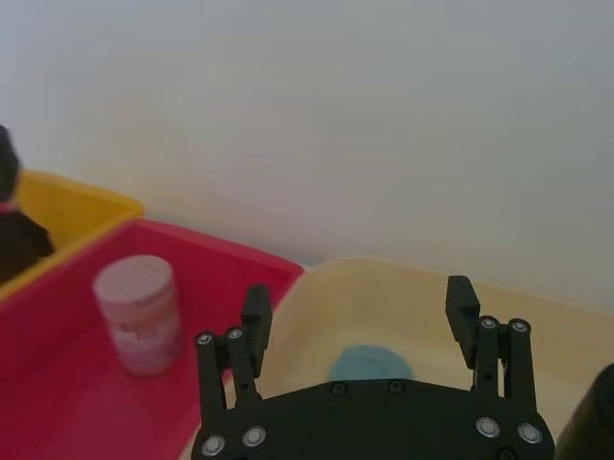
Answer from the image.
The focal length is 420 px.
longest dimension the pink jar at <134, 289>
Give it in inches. About 3.5 in
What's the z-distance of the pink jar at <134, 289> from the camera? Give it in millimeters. About 280 mm
